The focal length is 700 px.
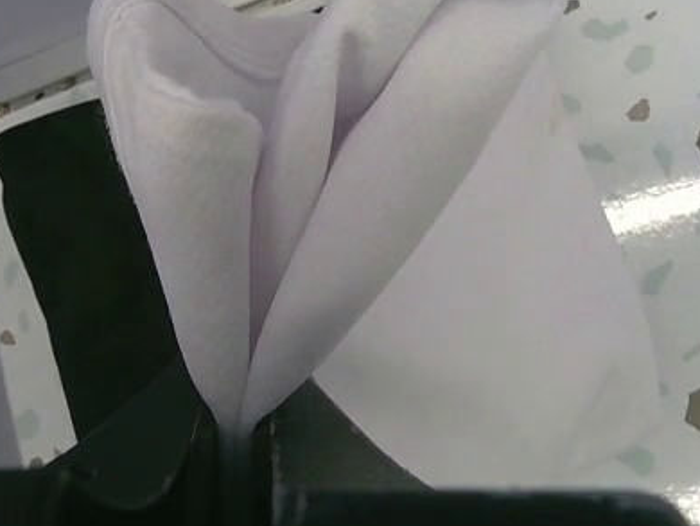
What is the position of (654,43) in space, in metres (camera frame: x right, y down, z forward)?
(0.135, -0.098, 0.317)

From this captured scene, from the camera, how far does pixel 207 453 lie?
0.267ft

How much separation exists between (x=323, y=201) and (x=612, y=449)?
26.4cm

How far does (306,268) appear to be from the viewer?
0.316 feet

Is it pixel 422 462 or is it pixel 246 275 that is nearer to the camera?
pixel 246 275

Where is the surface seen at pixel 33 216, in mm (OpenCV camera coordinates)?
(-153, -22, 324)

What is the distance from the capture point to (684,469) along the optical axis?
0.319 m

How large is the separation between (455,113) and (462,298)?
0.210 metres

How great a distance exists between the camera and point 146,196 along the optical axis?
91 millimetres

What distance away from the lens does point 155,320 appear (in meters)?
0.322

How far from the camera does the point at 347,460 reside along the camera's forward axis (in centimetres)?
7.9

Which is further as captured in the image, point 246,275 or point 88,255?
point 88,255

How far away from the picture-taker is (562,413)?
0.308m

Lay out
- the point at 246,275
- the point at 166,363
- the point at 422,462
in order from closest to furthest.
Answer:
the point at 246,275 → the point at 422,462 → the point at 166,363

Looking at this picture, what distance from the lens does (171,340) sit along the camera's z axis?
322mm

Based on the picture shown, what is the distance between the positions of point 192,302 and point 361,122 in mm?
34

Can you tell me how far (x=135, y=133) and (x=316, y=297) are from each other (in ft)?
0.108
